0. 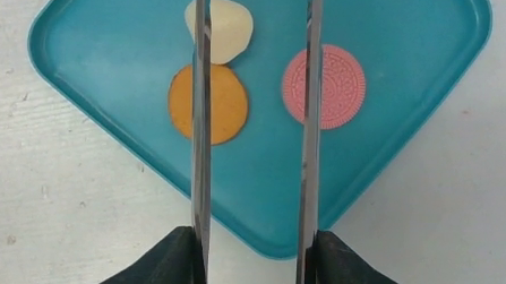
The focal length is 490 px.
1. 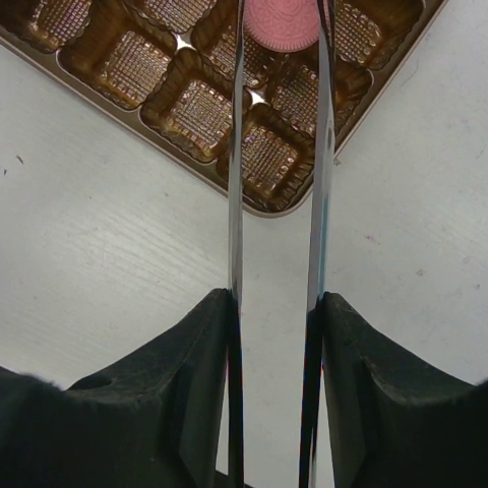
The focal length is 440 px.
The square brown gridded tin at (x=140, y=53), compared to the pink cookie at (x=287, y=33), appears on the left side in the image.
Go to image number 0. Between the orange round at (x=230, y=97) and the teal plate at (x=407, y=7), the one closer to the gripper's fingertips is the orange round.
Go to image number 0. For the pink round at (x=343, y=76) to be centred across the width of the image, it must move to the left.
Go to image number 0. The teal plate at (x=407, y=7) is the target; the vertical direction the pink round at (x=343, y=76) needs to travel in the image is up.
